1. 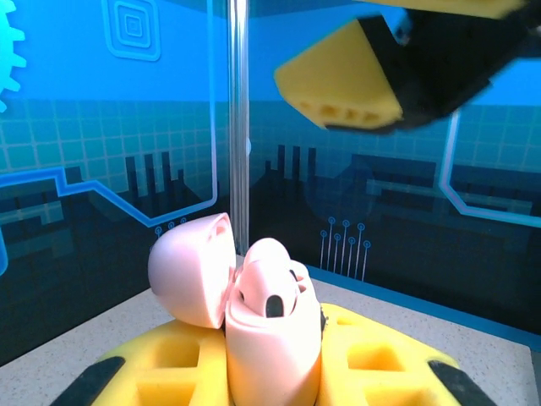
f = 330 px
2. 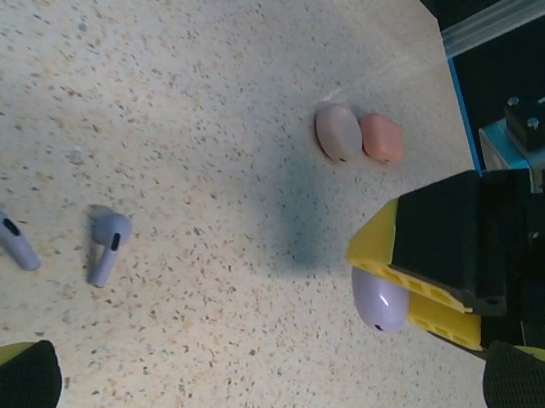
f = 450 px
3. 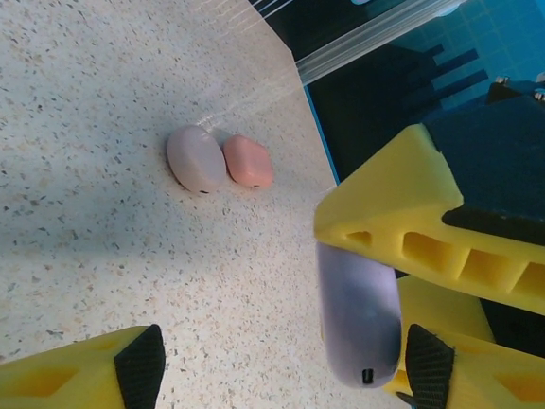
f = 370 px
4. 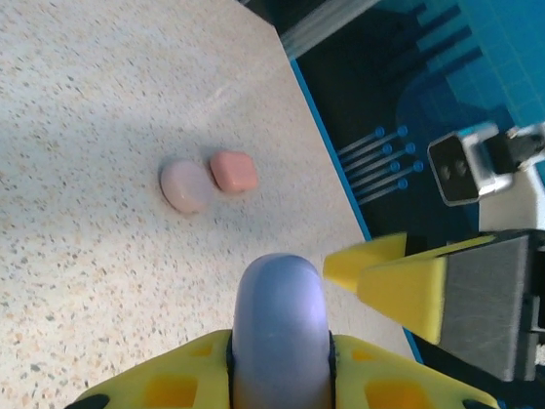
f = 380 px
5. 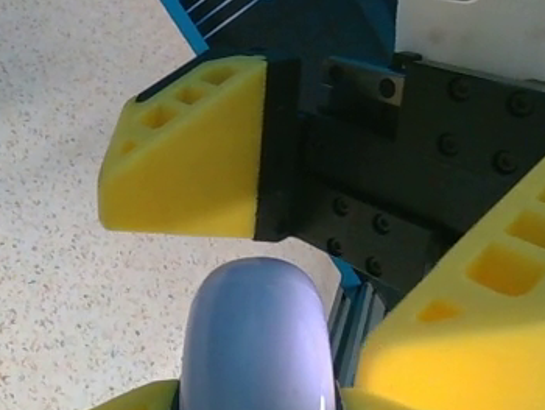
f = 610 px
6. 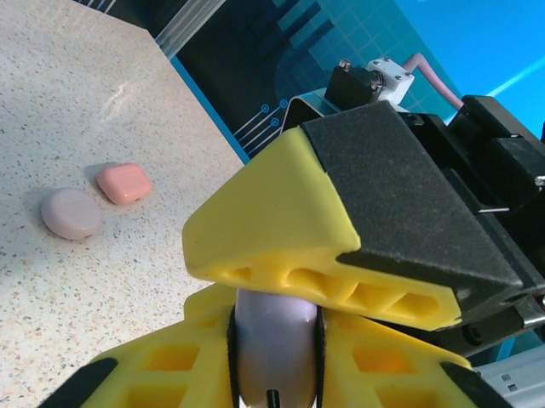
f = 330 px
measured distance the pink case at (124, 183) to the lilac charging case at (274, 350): 32.5cm
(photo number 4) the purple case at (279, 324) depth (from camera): 7.1cm
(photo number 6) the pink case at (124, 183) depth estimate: 35.2cm
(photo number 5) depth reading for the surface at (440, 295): 10.0cm
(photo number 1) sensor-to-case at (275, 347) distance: 5.9cm
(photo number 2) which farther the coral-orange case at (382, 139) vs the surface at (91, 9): The coral-orange case at (382, 139)
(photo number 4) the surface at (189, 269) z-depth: 31.1cm
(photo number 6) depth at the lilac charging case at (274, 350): 7.3cm
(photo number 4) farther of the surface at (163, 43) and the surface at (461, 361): The surface at (461, 361)
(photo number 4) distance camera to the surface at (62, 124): 27.0cm
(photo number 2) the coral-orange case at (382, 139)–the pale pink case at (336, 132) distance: 7.9cm
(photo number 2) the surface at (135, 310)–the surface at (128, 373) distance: 2.7cm
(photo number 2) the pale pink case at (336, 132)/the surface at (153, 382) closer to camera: The surface at (153, 382)
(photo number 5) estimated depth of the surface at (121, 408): 8.0cm
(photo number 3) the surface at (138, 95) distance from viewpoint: 24.6cm
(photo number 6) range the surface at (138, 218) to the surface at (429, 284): 35.6cm
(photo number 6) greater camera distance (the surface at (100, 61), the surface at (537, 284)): The surface at (100, 61)
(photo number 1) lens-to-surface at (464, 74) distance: 14.3cm
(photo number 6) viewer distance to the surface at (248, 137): 75.2cm
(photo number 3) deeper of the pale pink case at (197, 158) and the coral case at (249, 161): The coral case
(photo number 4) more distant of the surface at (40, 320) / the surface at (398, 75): The surface at (398, 75)
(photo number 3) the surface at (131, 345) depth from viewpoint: 8.3cm
